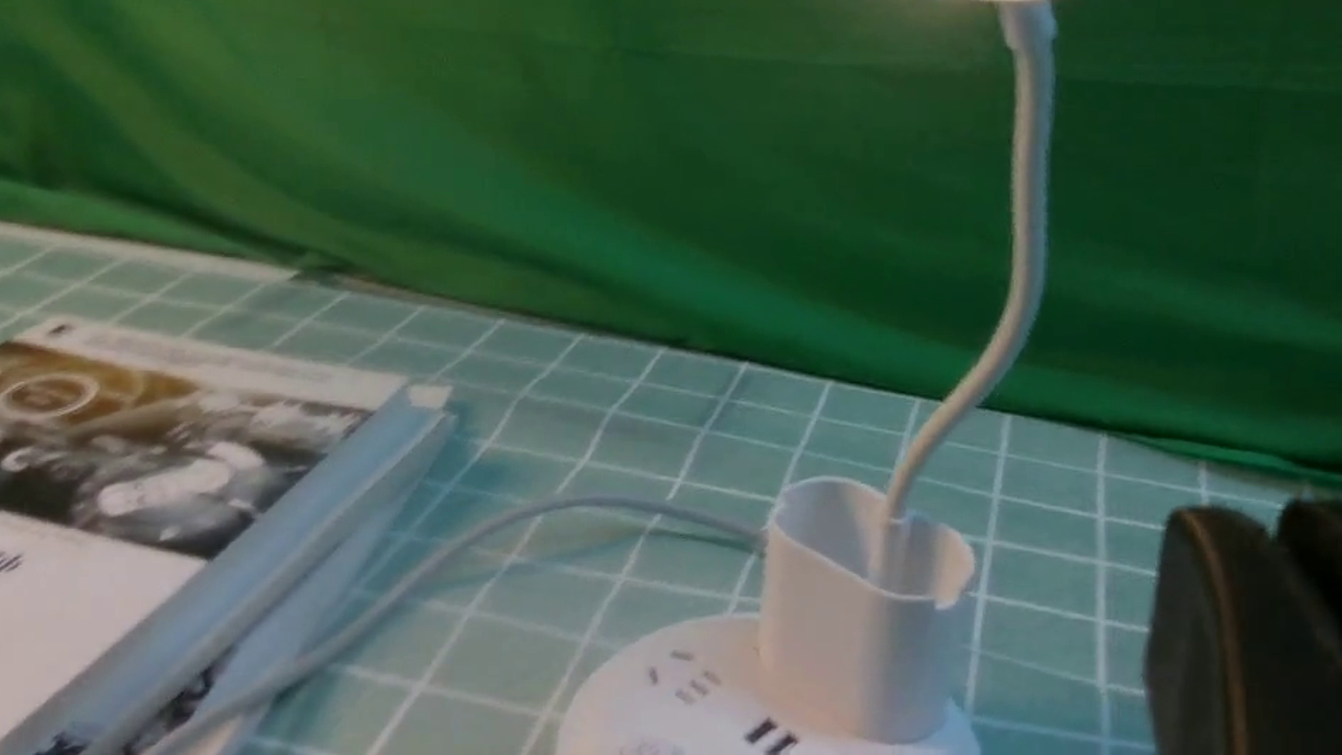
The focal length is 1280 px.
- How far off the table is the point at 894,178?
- It's 111 mm up.
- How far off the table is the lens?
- The camera is at 326 mm.
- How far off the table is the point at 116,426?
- Its height is 39 mm.
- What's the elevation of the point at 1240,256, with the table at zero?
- Its height is 101 mm.
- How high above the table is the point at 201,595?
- It's 31 mm up.
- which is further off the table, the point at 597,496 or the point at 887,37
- The point at 887,37 is higher.
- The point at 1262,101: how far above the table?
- It's 177 mm up.
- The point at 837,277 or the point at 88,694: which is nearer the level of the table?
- It's the point at 88,694.
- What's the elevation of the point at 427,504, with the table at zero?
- It's 0 mm up.
